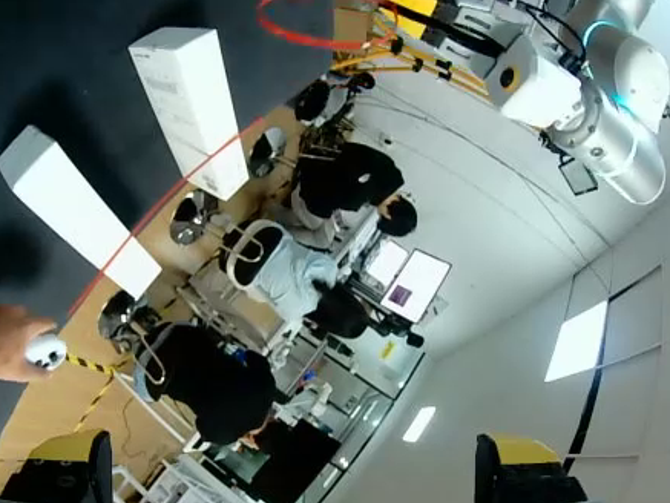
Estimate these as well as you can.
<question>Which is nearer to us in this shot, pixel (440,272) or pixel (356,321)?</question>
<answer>Pixel (356,321)</answer>
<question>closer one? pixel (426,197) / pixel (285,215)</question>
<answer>Pixel (285,215)</answer>
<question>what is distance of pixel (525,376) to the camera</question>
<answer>247 centimetres</answer>
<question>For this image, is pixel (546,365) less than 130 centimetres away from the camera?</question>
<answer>No</answer>
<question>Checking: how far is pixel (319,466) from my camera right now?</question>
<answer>174 centimetres</answer>
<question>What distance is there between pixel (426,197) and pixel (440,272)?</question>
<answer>96 centimetres</answer>
